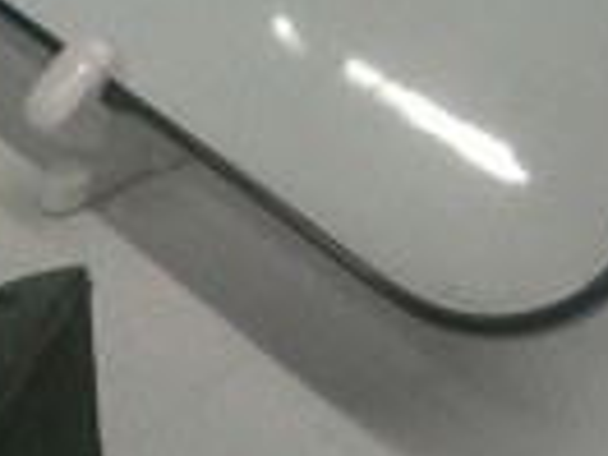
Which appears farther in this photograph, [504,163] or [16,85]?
[16,85]

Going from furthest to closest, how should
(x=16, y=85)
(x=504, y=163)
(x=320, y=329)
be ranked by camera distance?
1. (x=16, y=85)
2. (x=320, y=329)
3. (x=504, y=163)

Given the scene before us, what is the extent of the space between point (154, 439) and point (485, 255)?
7.1 cm

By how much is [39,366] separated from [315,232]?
4.29 inches

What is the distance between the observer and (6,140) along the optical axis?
24.5cm

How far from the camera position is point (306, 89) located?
0.197m

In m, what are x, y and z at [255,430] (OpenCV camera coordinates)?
(-0.009, 0.039, 0.192)

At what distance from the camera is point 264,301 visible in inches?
8.50

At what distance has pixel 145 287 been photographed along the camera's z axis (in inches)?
8.48

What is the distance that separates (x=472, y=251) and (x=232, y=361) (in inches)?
2.22

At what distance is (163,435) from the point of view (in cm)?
19.0

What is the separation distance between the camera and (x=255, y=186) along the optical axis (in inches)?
7.74

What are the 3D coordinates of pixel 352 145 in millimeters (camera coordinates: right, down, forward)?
(9, -15, 191)

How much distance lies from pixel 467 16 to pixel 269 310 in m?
0.073

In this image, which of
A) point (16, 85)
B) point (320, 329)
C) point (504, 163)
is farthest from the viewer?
point (16, 85)

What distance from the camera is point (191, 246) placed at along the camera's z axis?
22.5cm

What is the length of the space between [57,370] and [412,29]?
122 mm

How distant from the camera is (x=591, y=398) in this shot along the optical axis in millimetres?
207

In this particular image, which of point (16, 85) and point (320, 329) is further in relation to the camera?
point (16, 85)

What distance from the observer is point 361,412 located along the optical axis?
0.198m

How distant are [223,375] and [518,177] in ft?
0.231

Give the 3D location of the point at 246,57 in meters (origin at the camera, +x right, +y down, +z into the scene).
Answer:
(-0.011, -0.034, 0.203)

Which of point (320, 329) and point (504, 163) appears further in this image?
point (320, 329)
